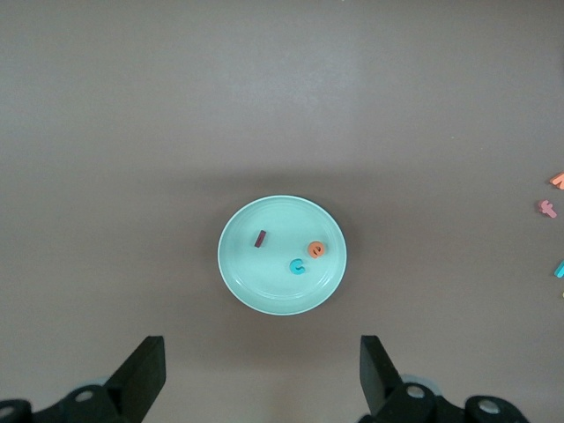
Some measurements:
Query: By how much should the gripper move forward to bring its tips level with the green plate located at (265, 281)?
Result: roughly 387 mm
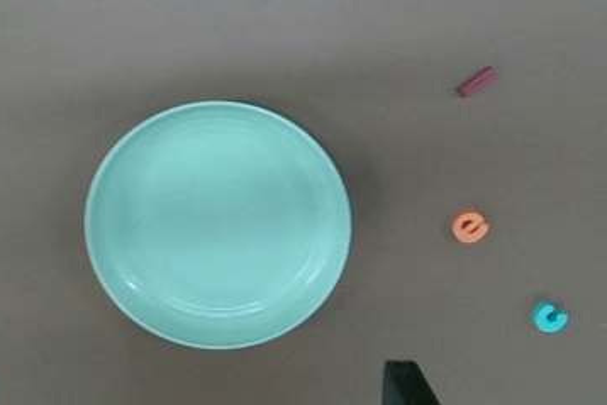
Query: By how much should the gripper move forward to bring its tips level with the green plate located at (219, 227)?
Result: roughly 346 mm
